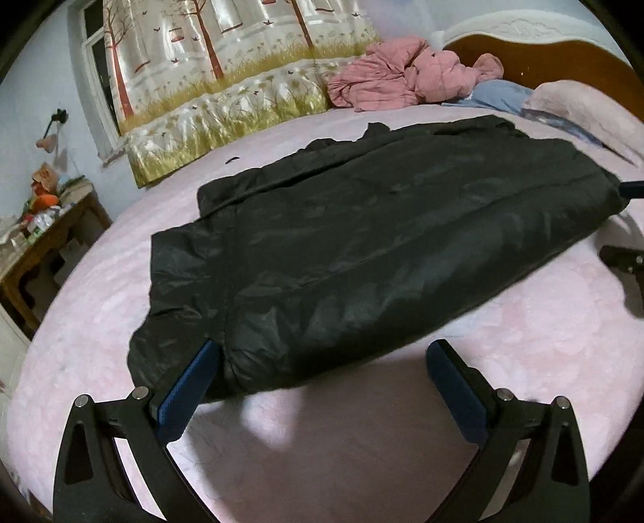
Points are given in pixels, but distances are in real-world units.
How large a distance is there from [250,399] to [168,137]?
1.38 metres

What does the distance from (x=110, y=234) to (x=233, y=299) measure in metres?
0.84

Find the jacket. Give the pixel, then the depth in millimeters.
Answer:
(382,241), 125 millimeters

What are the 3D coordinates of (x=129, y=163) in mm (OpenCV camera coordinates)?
(-1166, -644, 1062)

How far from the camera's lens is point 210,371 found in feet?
0.31

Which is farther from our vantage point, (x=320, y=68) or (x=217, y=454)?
(x=320, y=68)

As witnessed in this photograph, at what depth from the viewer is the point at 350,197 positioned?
16.8cm

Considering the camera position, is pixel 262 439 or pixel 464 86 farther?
pixel 464 86

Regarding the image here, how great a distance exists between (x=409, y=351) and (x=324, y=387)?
1.87 inches

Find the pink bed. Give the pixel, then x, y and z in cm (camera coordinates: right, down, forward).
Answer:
(523, 341), at (11.0, 3.9, 9.6)

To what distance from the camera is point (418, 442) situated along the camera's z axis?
81 millimetres

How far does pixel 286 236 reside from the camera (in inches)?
6.08

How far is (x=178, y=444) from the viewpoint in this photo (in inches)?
3.91

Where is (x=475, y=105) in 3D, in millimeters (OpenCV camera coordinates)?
(598, -635, 658)

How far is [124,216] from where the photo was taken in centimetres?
76.5

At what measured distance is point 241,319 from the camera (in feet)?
0.37

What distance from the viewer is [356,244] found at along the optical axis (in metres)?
0.13

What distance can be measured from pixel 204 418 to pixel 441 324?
14.2 centimetres

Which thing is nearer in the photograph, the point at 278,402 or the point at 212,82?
the point at 278,402
